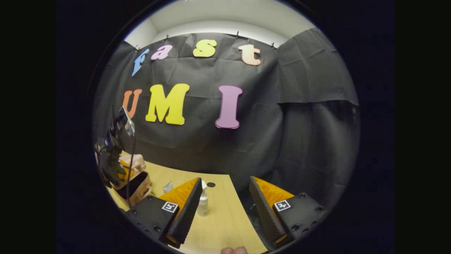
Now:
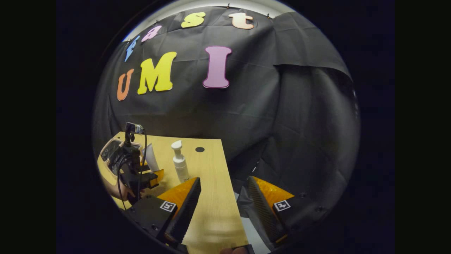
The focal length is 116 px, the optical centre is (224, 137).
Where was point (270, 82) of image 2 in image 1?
[275, 120]
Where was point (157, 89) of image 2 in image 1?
[167, 121]
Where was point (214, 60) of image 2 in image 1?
[226, 101]
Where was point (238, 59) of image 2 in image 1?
[247, 99]
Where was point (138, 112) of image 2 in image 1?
[146, 139]
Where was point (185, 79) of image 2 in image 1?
[198, 117]
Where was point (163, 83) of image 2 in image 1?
[174, 117]
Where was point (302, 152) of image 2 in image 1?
[306, 182]
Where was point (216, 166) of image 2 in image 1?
[229, 201]
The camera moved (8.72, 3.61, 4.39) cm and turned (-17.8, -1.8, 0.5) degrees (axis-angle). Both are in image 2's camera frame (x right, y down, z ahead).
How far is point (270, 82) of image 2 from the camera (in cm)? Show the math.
Same point in image 1: (275, 120)
Lens distortion: too large to triangulate
Depth by eye ≈ 64.4 cm
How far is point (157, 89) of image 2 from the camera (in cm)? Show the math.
Same point in image 1: (167, 121)
Lens distortion: too large to triangulate
Depth by eye ≈ 59.9 cm
